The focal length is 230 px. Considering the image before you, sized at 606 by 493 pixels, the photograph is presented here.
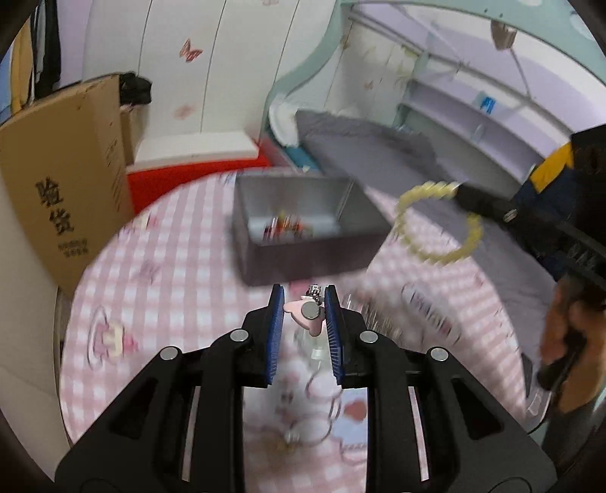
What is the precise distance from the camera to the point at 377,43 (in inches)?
45.72

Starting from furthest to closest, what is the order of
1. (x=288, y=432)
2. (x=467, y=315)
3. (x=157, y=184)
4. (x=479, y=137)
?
(x=479, y=137)
(x=157, y=184)
(x=467, y=315)
(x=288, y=432)

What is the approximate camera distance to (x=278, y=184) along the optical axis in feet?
0.813

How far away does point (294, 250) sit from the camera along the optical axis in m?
0.186

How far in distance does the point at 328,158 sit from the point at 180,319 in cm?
94.1

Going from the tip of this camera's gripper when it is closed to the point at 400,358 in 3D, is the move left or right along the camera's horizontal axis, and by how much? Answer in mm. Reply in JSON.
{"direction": "right", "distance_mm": 32}

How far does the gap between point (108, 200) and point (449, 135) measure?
1.992 meters

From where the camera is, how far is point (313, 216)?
11.91 inches

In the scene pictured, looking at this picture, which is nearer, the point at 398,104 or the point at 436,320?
the point at 436,320

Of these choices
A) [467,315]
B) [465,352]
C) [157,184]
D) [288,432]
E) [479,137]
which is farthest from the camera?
[479,137]

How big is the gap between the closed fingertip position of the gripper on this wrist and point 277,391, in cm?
8.8

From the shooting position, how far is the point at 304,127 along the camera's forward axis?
1.135 metres

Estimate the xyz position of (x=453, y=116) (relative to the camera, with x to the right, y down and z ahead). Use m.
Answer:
(1.070, -0.836, 1.282)

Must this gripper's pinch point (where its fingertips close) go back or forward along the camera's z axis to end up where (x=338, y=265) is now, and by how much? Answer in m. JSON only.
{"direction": "forward", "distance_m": 0.098}

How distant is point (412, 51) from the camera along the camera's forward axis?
1.275 meters

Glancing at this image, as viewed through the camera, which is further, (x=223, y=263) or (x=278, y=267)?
(x=223, y=263)

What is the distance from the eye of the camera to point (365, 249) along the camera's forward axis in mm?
227

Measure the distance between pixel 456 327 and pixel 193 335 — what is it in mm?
284

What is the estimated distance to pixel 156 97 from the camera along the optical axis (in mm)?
896

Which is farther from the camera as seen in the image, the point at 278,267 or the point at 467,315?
the point at 467,315

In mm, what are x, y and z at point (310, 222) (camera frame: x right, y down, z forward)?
(7, -14, 294)

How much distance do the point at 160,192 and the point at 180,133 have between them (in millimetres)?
419

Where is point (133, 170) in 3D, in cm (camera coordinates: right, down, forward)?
(-78.1, -28.9, 83.1)

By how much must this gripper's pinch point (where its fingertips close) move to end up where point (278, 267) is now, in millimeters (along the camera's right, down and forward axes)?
(-22, -7, 64)

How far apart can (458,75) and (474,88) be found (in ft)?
0.588

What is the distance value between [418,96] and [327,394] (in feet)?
6.707

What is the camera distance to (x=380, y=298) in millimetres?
236
